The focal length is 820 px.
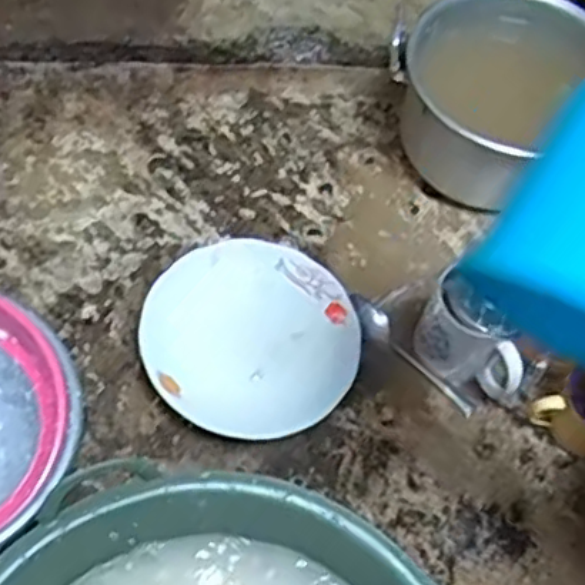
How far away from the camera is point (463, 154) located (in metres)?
0.785

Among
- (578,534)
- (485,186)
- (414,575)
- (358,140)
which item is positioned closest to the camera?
(414,575)

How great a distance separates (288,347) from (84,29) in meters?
0.440

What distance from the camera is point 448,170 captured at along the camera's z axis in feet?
2.694

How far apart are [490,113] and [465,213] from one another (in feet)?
0.370

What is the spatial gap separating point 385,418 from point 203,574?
23.8 cm

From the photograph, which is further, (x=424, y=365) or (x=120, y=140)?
(x=120, y=140)

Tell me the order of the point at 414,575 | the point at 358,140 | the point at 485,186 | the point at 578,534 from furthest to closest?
1. the point at 358,140
2. the point at 485,186
3. the point at 578,534
4. the point at 414,575

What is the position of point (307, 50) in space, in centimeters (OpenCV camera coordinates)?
(1.6, -27.0, 93.5)

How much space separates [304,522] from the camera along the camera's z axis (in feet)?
1.855

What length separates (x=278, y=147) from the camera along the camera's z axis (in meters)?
0.891

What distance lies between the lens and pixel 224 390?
0.713 m

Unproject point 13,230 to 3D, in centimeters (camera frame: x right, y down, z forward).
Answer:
(-27.5, -6.1, 79.7)

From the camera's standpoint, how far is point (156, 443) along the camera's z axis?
2.318 feet

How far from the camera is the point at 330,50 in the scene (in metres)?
0.938

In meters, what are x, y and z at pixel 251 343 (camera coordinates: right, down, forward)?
(-0.037, 0.047, 0.740)

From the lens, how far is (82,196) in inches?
32.61

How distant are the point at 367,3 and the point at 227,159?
10.44 inches

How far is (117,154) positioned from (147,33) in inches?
6.05

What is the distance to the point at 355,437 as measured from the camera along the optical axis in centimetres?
73.1

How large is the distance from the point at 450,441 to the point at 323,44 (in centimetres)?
47.0

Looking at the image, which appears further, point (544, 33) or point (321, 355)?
point (544, 33)

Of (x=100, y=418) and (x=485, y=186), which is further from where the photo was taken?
(x=485, y=186)
